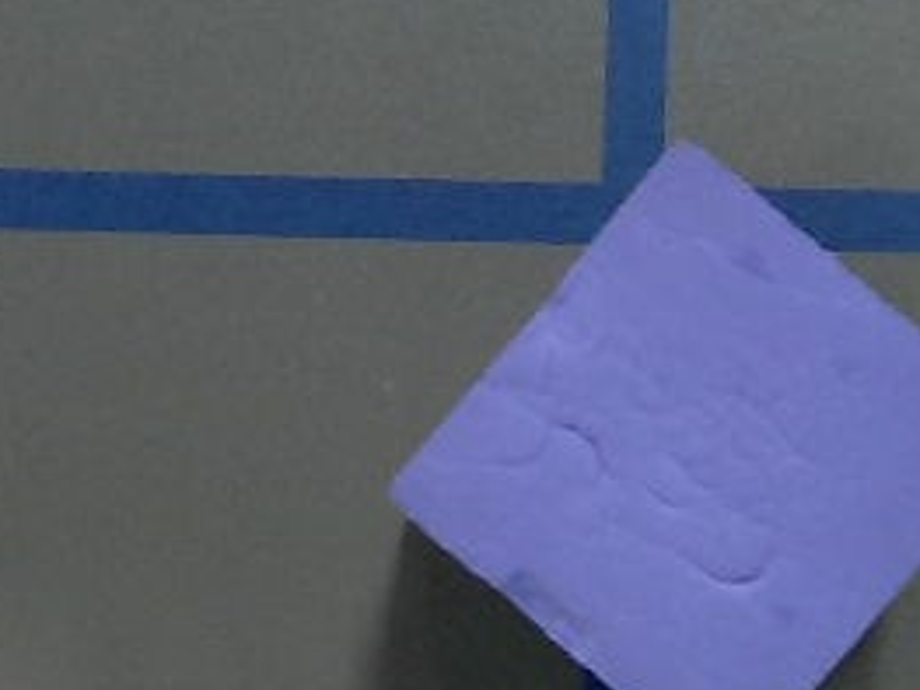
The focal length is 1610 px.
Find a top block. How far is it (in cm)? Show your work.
Position in the image: (715, 453)
Opposite edges: (557, 643), (859, 284)
Apparent size = sqrt((859 - 557)^2 + (643 - 284)^2) = 469 px
Actual size: about 6.0 cm
Distance from the camera = focal length * actual size / apparent size = 1610 * 6.0 / 469 = 20.6 cm
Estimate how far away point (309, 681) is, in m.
0.265
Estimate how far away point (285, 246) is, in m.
0.267
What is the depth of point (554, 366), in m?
0.207
